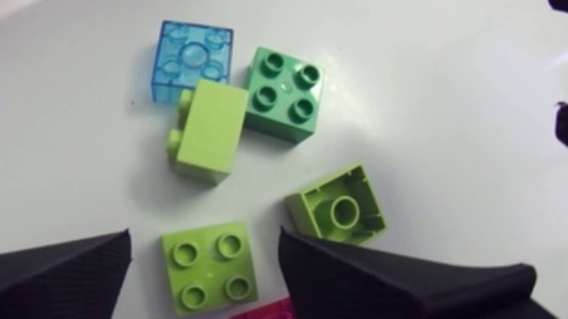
What's the z-distance of the lime brick near (210,270) from the camera, in cm?
about 11.6 centimeters
Could you check which is nearer to the camera, the surface at (88,303) or the surface at (397,187)?
the surface at (88,303)
How far is the lime brick near (210,270) to the surface at (227,18), in cm?
about 12.0 centimeters
What's the distance from my viewpoint to the surface at (354,52), in cm?
about 17.9 centimeters
